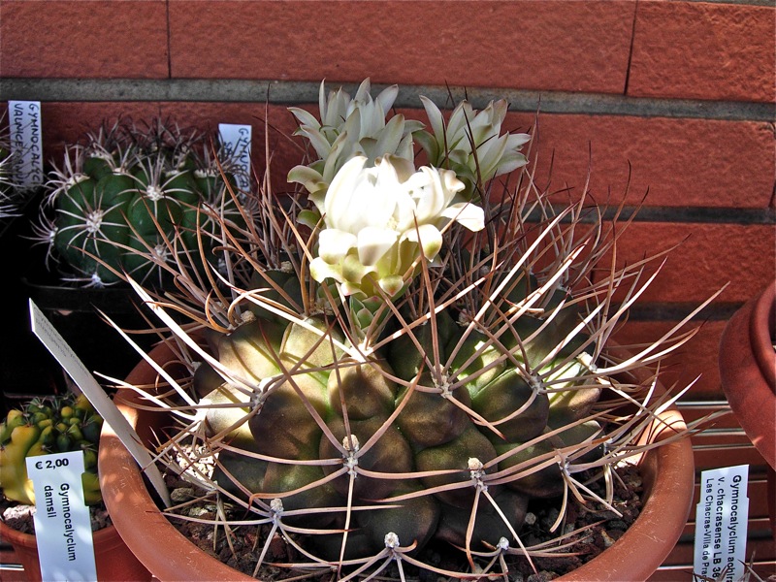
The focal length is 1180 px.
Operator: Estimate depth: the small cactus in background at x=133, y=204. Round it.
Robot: 43 centimetres
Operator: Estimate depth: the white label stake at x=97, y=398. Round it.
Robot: 35 centimetres
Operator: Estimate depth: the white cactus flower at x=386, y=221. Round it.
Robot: 31 centimetres
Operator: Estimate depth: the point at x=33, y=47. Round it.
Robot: 47 centimetres
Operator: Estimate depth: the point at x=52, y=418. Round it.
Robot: 42 centimetres
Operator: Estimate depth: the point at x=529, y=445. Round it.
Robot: 34 centimetres
